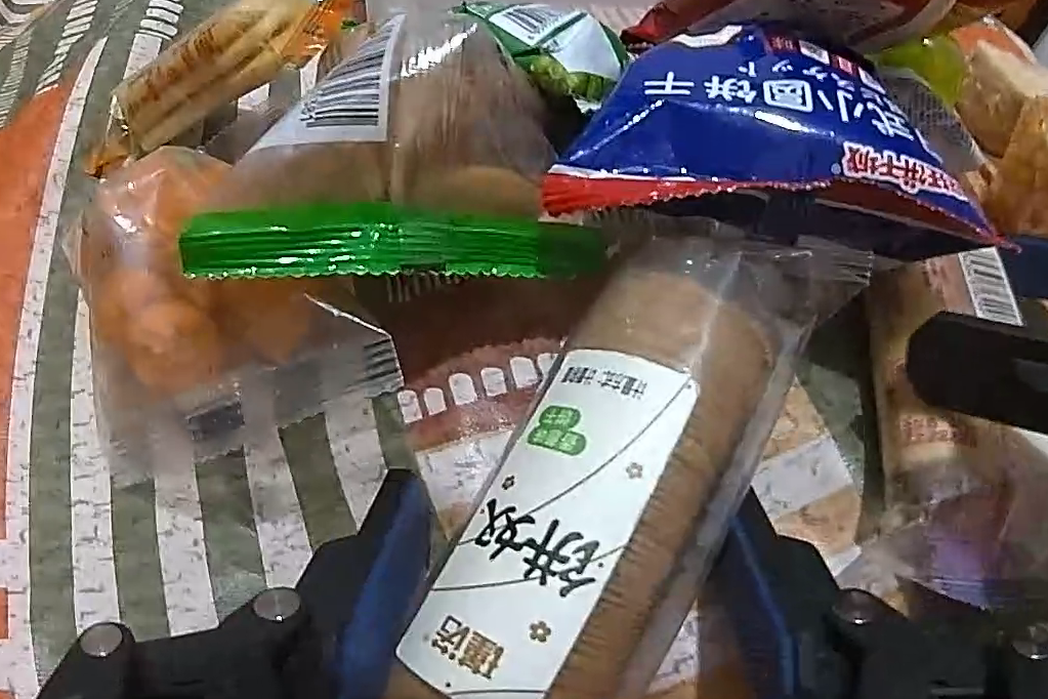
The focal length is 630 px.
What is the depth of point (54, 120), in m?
0.153
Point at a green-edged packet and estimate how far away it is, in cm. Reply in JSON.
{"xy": [365, 251], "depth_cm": 10.9}
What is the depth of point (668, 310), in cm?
10.4
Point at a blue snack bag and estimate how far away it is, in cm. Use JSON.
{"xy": [774, 123], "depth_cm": 11.6}
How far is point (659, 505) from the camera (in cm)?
8.8
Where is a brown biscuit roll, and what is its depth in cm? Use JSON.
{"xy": [570, 564], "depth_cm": 8.4}
